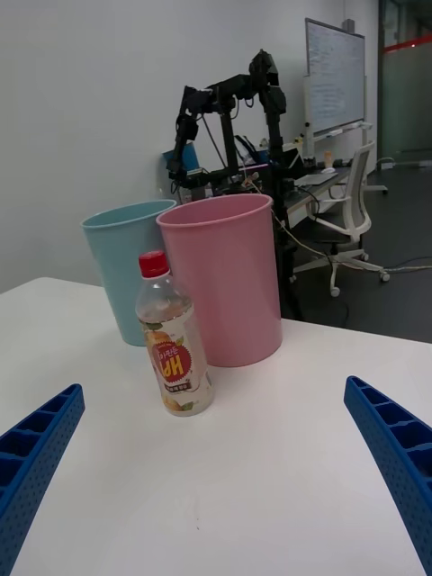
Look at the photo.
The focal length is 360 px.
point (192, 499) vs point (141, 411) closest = Point (192, 499).
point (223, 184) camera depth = 136 cm.
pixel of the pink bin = (223, 275)
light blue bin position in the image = (119, 261)
